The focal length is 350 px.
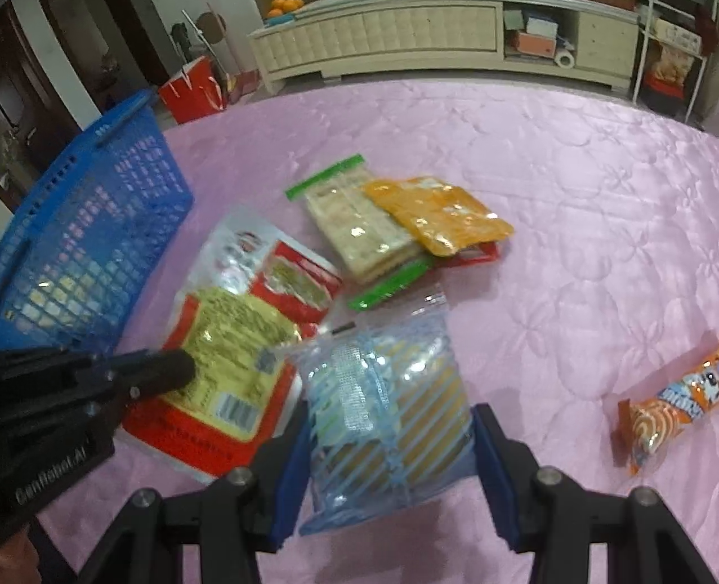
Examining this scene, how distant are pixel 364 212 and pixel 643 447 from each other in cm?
20.2

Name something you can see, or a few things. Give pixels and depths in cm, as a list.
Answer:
- blue-striped bag (386, 399): 9.8 cm

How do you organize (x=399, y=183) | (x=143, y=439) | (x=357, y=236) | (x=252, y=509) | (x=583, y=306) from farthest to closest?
(x=399, y=183), (x=357, y=236), (x=583, y=306), (x=143, y=439), (x=252, y=509)

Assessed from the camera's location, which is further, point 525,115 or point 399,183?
point 525,115

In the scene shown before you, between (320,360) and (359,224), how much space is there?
0.384ft

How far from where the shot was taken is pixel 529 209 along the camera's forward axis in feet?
0.670

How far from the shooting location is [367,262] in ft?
0.612

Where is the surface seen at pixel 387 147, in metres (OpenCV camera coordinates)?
(0.021, -0.124, 0.276)

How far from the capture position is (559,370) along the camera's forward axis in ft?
0.477

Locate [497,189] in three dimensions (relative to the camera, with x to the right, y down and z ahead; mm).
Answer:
(94, -73, 220)

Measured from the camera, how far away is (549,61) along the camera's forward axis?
3.349ft

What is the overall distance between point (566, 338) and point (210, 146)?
421 mm

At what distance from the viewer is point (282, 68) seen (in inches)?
54.39

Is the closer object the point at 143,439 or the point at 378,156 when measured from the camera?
the point at 143,439

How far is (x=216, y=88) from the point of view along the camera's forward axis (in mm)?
1493

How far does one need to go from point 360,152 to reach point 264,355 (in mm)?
196

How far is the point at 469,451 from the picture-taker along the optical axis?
3.57 inches

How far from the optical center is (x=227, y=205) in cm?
28.8
